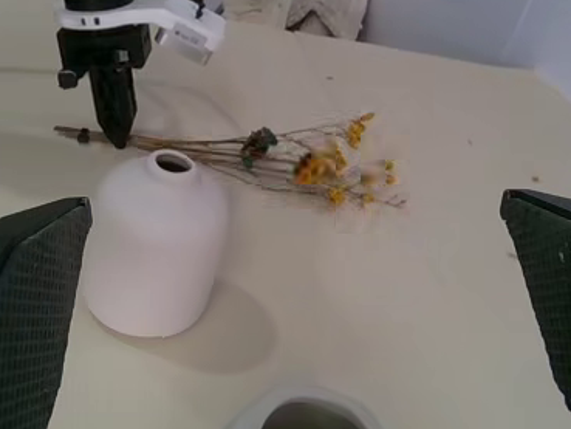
What's the length of the vector from the short rounded white vase located at (157, 243) to the spot at pixel (48, 127)? Report lengths in centimetres.
Answer:
~22.9 centimeters
What is the distance between the camera and the short rounded white vase located at (157, 243)? Report lengths in centimetres.
Answer:
~30.8 centimeters
Does the spot at pixel (184, 42) appear closer to the camera than the spot at pixel (551, 8) in this picture? True or false?
Answer:
true
Depth of the spot at pixel (81, 168) from the viewer? Report lengths in centimetres.
Answer:
~45.2 centimeters
which of the spot at pixel (48, 127) and the spot at pixel (228, 347) does the camera see from farther away
Answer:
the spot at pixel (48, 127)
How far would I have to move to get from the spot at pixel (551, 8) to the spot at pixel (184, 42) in a straight line? Report lengths in centimetres.
Answer:
~69.7 centimeters
